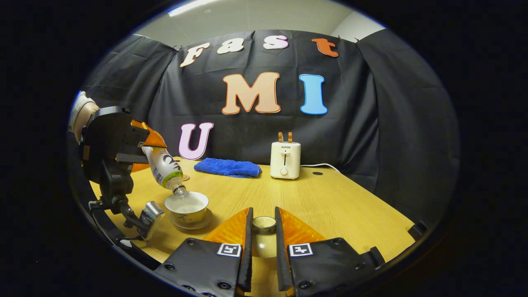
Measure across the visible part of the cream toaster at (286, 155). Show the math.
Physical span ≈ 13.4 cm
Edges: (271, 154), (300, 157)
Span in pixels = √((300 − 271)² + (157 − 154)²) = 29 px
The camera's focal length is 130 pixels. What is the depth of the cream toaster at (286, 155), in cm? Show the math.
Depth = focal length × physical span / span in pixels = 130 × 13.4 / 29 = 60.1 cm
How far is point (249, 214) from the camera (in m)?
0.13
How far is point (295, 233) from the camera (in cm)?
9.2
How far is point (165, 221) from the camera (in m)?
0.19
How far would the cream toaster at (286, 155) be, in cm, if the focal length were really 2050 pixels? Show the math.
Depth = focal length × physical span / span in pixels = 2050 × 13.4 / 29 = 947.2 cm
